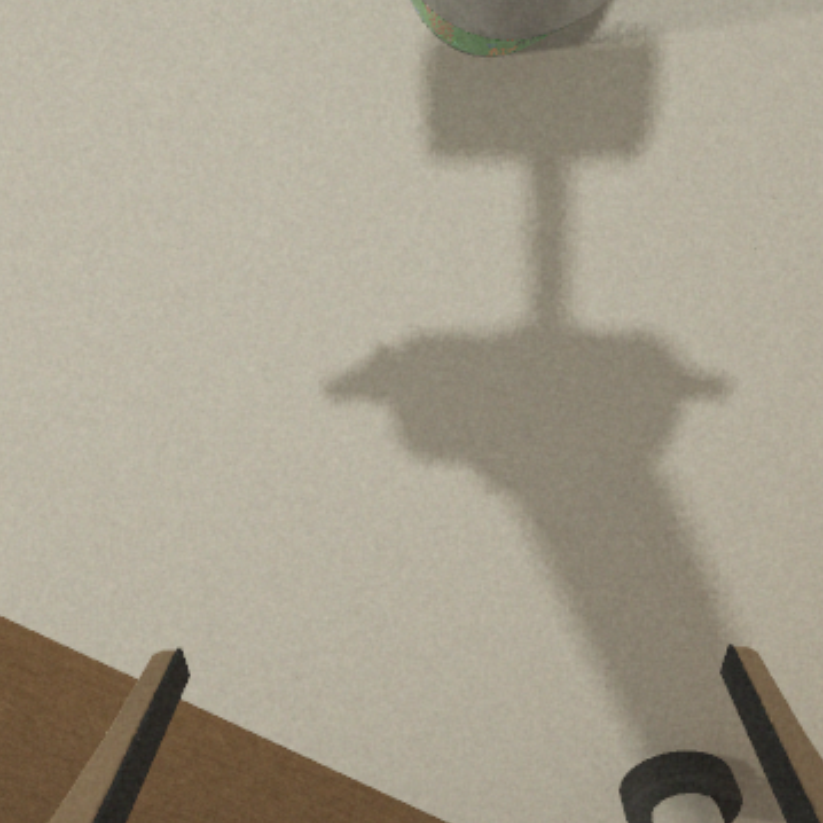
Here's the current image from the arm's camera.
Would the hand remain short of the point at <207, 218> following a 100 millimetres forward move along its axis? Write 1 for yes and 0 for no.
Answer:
1
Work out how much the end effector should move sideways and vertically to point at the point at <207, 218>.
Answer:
113 millimetres to the left / 31 millimetres up.
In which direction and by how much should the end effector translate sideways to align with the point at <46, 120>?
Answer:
173 millimetres to the left.
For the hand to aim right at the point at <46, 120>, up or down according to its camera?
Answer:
Up.
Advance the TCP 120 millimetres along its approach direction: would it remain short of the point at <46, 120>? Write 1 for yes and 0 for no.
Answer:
1
